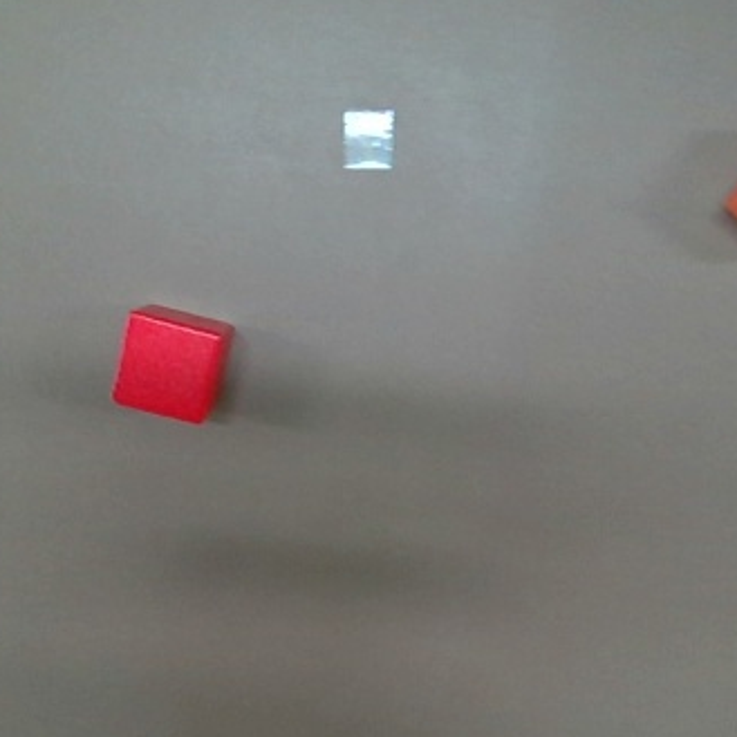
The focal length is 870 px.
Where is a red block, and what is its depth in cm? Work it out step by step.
Location: (173, 352)
Edge pixels: (122, 351), (222, 375)
Size in pixels = √((222 - 122)² + (375 - 351)²) = 103 px
Real size ≈ 5.3 cm
Distance from the camera = focal length · real size / size in pixels = 870 · 5.3 / 103 = 44.8 cm
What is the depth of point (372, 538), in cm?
52.2
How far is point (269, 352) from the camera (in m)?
0.490
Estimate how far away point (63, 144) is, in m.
0.458
